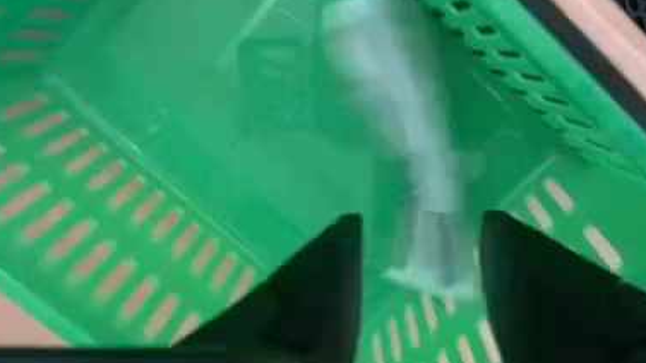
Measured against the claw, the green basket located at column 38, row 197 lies left.
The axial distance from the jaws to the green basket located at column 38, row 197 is 23 millimetres.
